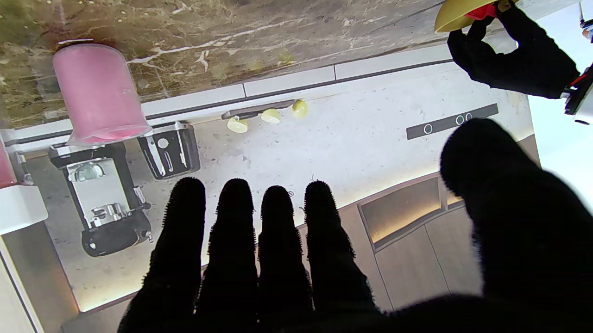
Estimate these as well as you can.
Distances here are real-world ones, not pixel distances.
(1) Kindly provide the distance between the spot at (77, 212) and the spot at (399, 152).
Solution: ~781 millimeters
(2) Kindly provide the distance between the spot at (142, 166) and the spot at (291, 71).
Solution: ~375 millimeters
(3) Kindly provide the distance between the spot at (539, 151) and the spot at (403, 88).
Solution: ~663 millimeters
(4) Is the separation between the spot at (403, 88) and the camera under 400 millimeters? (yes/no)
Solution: no
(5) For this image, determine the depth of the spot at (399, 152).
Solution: ~715 millimeters
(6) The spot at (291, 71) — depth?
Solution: ~526 millimeters
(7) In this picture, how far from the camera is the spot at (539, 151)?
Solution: ~916 millimeters
